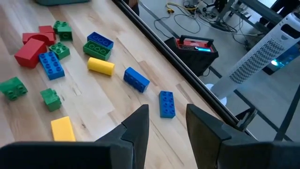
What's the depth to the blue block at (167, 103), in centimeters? 36.4 cm
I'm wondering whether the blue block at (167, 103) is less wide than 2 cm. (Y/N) N
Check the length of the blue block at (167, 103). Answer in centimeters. 6.5 cm
